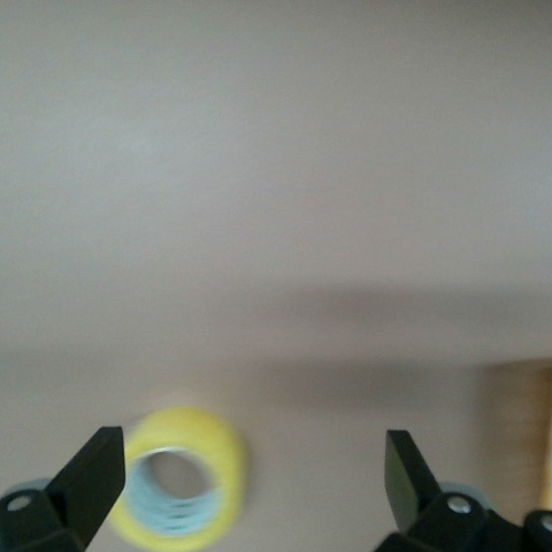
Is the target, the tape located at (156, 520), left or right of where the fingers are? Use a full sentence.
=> Compared with the jaws, the tape located at (156, 520) is off to the left.
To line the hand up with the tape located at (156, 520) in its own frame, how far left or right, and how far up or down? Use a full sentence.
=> It's 103 mm left and 178 mm down in the gripper's frame.
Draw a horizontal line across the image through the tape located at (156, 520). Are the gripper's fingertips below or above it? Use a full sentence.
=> In the image, the gripper's fingertips are above the tape located at (156, 520).
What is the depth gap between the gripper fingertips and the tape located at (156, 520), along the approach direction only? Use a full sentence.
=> Projected onto the approach axis, the distance from the fingertips to the tape located at (156, 520) comes to 206 mm.
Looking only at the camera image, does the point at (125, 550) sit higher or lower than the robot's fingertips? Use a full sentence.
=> The point at (125, 550) is lower in the camera image.
